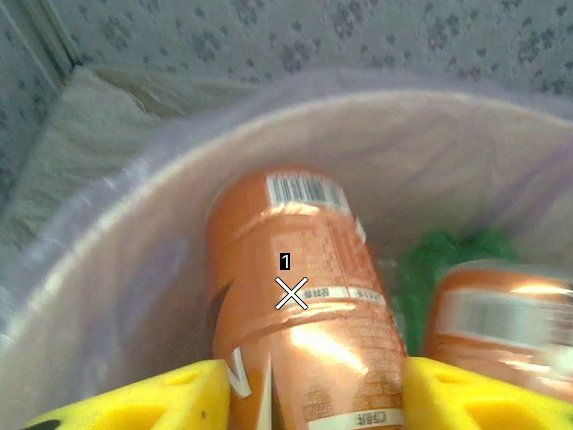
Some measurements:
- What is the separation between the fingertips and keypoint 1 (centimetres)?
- 2.2 centimeters
